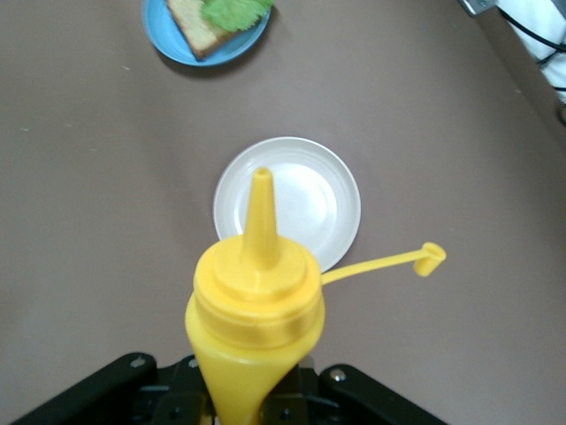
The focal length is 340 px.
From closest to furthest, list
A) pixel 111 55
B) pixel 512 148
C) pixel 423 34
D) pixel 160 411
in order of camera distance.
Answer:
pixel 160 411 → pixel 512 148 → pixel 423 34 → pixel 111 55

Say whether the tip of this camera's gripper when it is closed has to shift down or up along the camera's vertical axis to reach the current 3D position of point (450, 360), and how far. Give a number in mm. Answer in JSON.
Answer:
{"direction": "down", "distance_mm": 130}

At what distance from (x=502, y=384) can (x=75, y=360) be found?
580mm

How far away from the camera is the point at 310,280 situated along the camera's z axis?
0.099 m

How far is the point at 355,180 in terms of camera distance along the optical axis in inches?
18.99

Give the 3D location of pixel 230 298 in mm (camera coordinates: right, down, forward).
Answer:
(-15, 23, 92)

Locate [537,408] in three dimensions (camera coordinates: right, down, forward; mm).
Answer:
(312, 241, 420)

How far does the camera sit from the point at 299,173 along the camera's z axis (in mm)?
482

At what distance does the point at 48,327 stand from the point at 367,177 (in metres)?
0.514

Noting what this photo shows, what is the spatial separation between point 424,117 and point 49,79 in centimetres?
59.3

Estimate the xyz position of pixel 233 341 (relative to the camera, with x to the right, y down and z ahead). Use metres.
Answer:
(-0.014, 0.034, 0.092)

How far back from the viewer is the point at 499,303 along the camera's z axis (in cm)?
44.1

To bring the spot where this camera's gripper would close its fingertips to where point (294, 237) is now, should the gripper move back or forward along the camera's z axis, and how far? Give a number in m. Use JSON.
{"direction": "forward", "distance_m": 0.309}

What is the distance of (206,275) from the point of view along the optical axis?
3.83 inches

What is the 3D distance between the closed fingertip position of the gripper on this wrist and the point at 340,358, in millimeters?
328

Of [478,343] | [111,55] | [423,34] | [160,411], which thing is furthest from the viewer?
[111,55]

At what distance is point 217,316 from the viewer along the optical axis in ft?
0.297

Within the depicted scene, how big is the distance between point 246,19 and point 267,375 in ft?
1.675

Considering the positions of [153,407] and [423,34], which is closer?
[153,407]

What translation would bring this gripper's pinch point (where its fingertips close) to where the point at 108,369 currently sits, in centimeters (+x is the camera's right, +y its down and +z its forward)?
(-4.3, -1.2, -6.0)

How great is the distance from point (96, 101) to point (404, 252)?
52.3 centimetres

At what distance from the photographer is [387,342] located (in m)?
0.449

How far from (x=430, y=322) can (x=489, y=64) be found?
1.225 feet

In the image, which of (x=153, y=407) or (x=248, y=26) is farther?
(x=248, y=26)

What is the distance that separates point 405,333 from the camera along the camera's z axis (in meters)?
0.448

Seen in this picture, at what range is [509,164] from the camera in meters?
0.464

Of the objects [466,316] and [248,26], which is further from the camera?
[248,26]
